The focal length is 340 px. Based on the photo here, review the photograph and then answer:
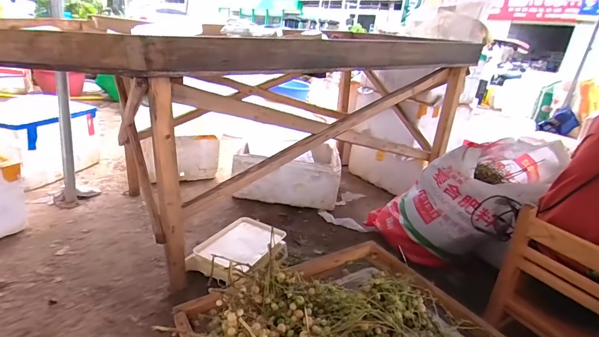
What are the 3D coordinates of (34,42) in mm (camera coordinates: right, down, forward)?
(-631, -299, 815)

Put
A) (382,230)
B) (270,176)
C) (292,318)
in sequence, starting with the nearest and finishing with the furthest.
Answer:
(292,318) → (382,230) → (270,176)

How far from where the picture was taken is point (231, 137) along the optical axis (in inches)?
100.98

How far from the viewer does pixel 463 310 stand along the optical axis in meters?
0.784

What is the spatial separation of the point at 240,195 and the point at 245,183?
0.644 m

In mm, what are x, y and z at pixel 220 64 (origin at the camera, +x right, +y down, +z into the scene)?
(-220, -290, 955)

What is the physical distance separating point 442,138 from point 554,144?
42.1cm

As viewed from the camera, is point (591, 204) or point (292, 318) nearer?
point (292, 318)

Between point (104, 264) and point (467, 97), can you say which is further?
point (467, 97)

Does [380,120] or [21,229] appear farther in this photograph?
[380,120]

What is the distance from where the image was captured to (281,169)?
1761 millimetres

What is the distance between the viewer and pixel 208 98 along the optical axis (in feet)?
3.535

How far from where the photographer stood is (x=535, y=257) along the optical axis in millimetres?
834

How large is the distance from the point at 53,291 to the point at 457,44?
161.0cm

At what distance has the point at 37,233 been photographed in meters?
1.345

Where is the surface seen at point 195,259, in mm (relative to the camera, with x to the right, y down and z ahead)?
(-361, 319, 1194)

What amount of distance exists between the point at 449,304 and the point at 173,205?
79.5cm

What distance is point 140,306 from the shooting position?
1099 mm

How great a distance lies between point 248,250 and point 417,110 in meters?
1.163

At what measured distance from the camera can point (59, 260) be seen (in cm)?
124.1

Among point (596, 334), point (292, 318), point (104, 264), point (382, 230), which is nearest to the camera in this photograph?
point (292, 318)

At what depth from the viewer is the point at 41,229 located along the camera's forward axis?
1369 mm

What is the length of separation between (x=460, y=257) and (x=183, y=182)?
1.436m
